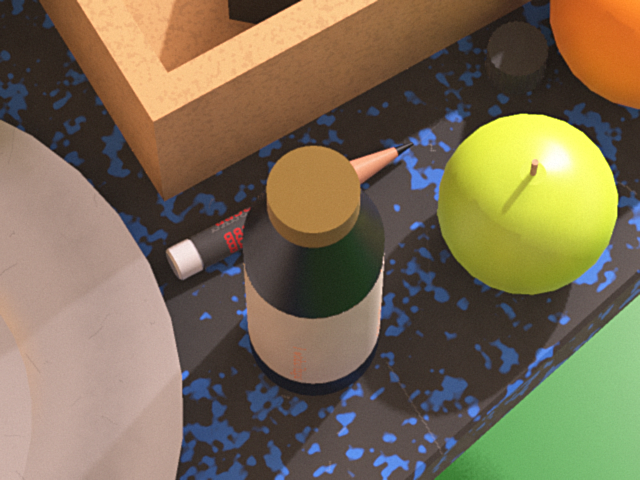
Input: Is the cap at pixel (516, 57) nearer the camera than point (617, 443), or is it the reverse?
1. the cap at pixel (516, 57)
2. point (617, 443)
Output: 1. the cap at pixel (516, 57)
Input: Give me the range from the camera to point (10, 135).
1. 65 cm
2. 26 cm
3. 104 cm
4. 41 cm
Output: 3. 104 cm
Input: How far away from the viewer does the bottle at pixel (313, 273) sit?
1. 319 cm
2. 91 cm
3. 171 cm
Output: 2. 91 cm
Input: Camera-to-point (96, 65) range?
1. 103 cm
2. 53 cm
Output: 1. 103 cm
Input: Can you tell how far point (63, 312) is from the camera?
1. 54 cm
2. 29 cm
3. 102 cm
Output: 3. 102 cm
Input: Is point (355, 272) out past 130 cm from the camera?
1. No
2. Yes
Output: 1. No
